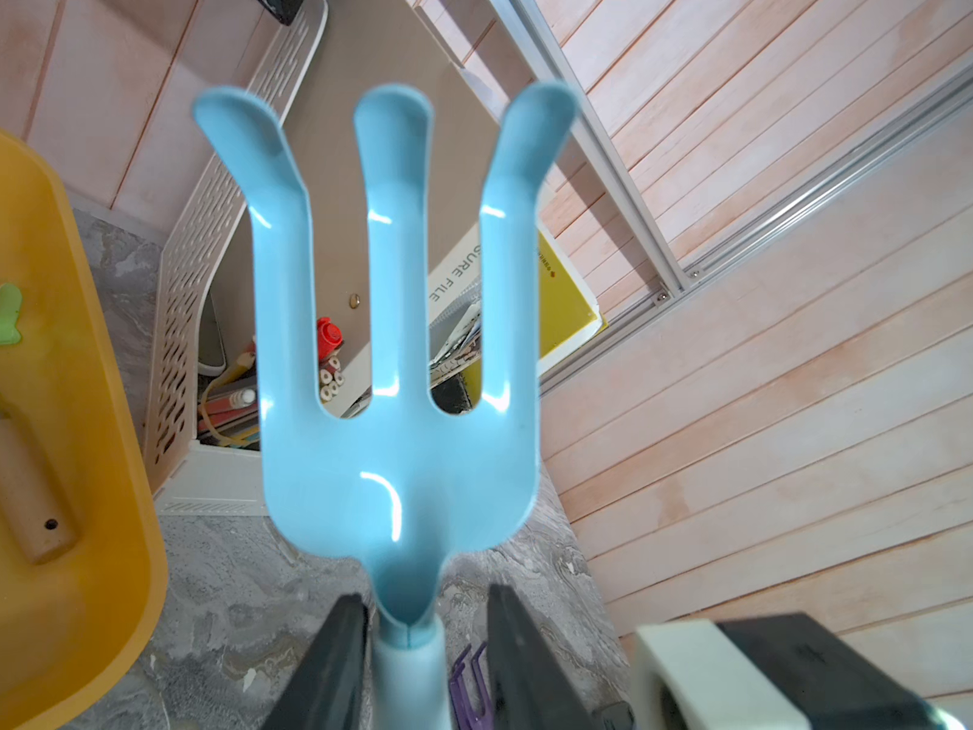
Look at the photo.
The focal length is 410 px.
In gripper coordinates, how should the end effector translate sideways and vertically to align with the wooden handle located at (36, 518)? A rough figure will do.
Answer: You'd move 21 centimeters to the left and 8 centimeters down.
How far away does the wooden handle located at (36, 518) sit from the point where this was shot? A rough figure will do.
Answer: Approximately 22 centimeters.
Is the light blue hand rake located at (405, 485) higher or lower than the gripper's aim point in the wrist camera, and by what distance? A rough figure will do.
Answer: Just 2 centimeters up.
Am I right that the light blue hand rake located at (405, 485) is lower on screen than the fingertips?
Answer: No.
